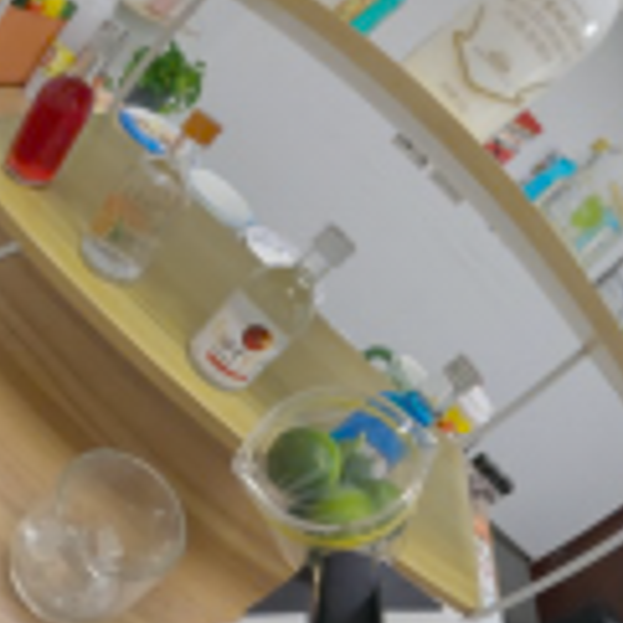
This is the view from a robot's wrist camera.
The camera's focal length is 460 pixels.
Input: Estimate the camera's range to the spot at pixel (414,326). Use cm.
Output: That's 211.7 cm.
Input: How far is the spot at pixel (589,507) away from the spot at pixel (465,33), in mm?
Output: I'd say 3045 mm.
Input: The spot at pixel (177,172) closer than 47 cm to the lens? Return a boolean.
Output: True
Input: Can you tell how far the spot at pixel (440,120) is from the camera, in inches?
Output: I'd estimate 5.9 in.
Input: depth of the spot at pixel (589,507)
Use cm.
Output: The depth is 227.9 cm.
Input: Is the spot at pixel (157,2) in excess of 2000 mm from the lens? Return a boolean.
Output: False
